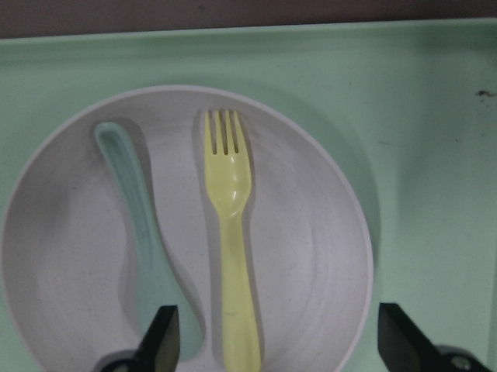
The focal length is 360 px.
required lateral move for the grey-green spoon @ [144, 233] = left
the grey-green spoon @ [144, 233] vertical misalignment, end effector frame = 2.7 centimetres up
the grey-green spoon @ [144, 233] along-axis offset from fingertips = 5.1 centimetres
